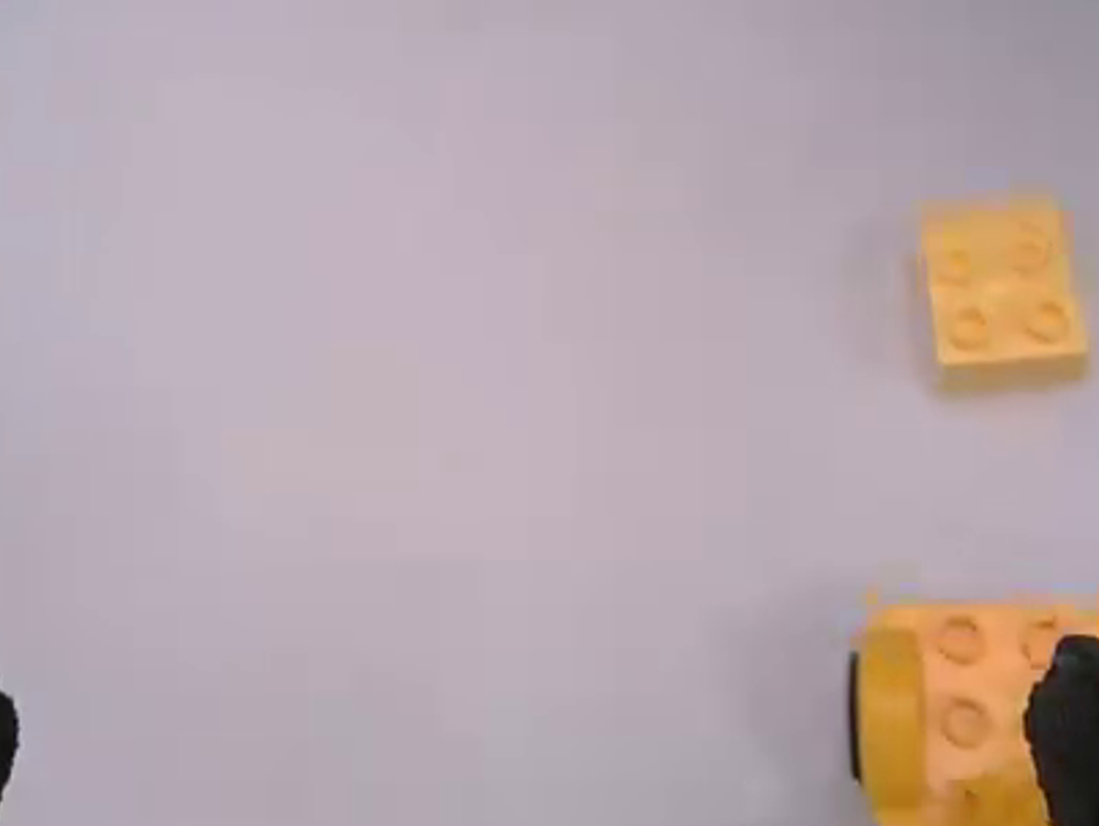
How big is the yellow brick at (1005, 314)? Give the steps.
True span ≈ 4.2 cm
Opposite edges: (988, 206), (1017, 381)
Apparent span = √((1017 − 988)² + (381 − 206)²) = 177 px
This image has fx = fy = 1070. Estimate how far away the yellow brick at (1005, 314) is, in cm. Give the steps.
Depth = focal length × true span / apparent span = 1070 × 4.2 / 177 = 25.4 cm
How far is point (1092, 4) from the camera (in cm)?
29.0
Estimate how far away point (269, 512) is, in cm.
32.0
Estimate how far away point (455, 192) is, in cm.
34.5
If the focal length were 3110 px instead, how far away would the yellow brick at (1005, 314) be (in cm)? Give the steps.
Depth = focal length × true span / apparent span = 3110 × 4.2 / 177 = 73.8 cm
